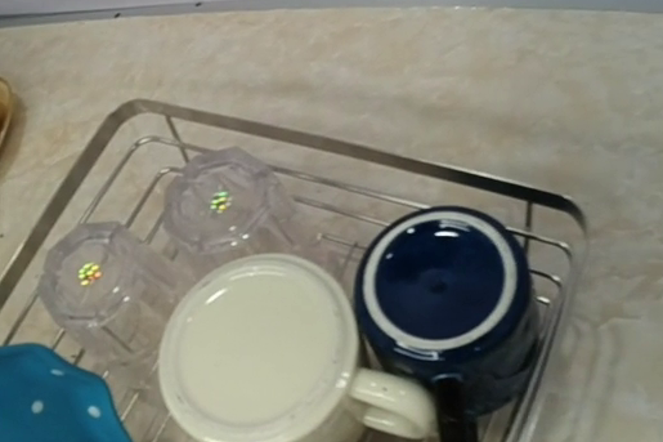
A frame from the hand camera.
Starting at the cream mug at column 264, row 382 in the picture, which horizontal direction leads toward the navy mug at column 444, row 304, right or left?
Right
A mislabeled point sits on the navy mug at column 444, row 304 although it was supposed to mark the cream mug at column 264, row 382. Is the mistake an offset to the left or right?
Right
